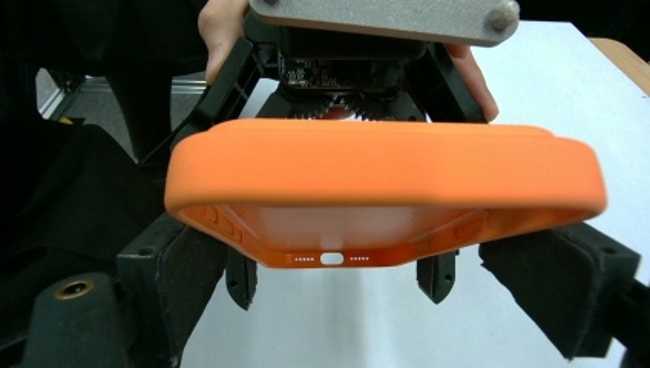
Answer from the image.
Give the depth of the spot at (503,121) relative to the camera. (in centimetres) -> 36.3
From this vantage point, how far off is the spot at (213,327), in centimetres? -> 21.1
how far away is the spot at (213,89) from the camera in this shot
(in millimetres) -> 128
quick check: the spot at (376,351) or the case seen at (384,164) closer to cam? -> case seen at (384,164)
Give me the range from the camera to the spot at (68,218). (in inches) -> 9.4
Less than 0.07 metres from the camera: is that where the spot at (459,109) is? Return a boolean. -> False
